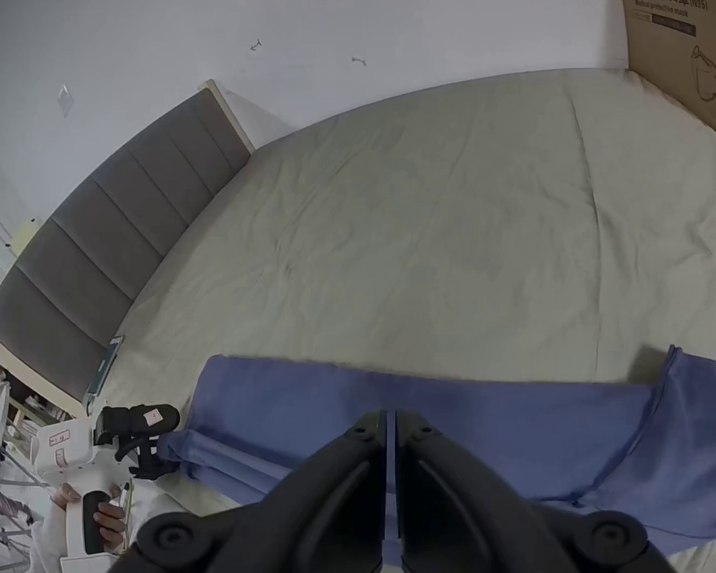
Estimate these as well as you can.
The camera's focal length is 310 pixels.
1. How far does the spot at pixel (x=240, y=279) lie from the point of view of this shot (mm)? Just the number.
518
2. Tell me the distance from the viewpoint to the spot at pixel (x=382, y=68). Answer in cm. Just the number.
87.4
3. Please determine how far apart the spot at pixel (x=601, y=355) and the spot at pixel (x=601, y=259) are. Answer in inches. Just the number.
4.5
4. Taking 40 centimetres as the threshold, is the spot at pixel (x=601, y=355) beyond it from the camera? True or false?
False
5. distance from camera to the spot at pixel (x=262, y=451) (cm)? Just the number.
27.6
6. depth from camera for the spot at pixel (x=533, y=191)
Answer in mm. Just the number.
359
